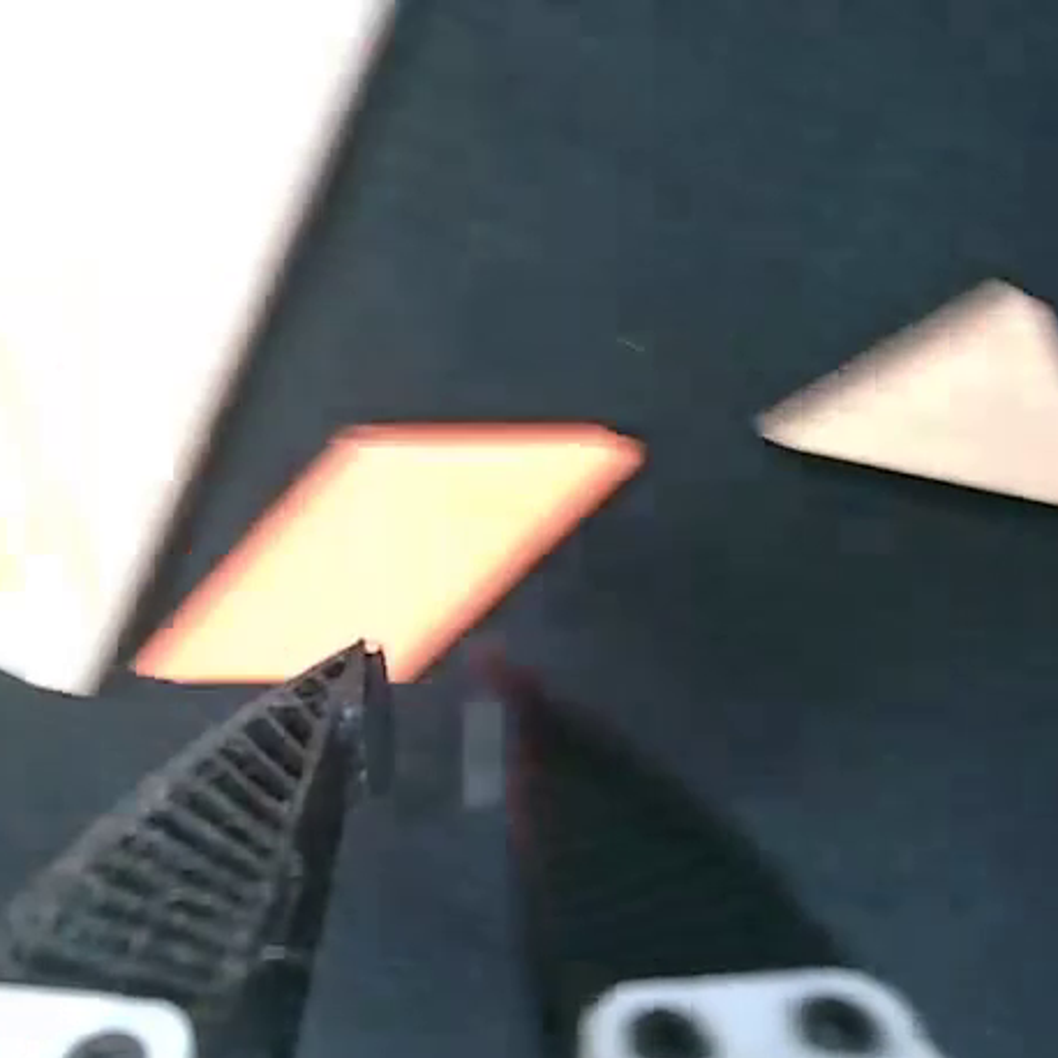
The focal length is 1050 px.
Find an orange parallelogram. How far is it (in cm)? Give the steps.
Location: (386, 541)
Endpoints: (305, 471), (461, 635)
Span in pixels = √((461 - 305)² + (635 - 471)²) = 226 px
Actual span ≈ 3.4 cm
Depth = focal length · actual span / span in pixels = 1050 · 3.4 / 226 = 15.8 cm
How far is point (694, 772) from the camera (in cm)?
16.8
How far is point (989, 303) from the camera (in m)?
0.142
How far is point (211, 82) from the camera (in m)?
0.130
